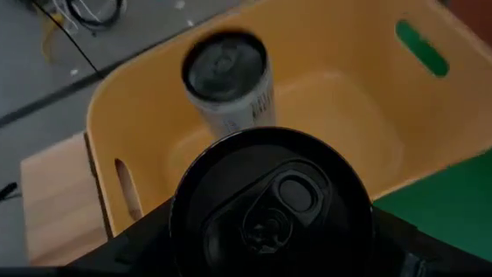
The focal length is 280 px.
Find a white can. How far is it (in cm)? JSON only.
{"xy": [227, 75], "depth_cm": 16.8}
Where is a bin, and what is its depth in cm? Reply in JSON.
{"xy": [410, 116], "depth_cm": 26.3}
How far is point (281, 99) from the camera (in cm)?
33.4
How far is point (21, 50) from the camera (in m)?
1.628
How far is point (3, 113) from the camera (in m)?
1.478
